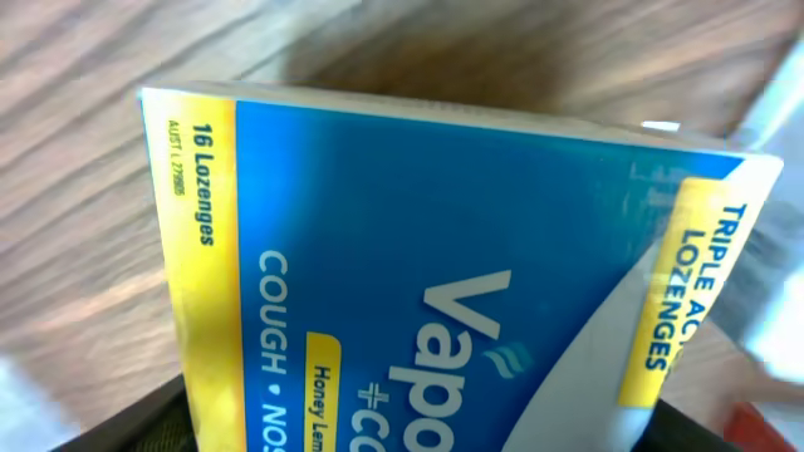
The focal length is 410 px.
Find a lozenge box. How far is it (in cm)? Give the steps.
Position in the image: (439, 276)
Edge pixels: (166, 268), (731, 268)
Size in pixels = 731 − 166 = 565 px
Real size ≈ 7.8 cm
Distance = focal length × real size / size in pixels = 410 × 7.8 / 565 = 5.7 cm
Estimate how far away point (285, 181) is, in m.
0.05
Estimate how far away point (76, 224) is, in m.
0.12
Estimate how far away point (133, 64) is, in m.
0.10
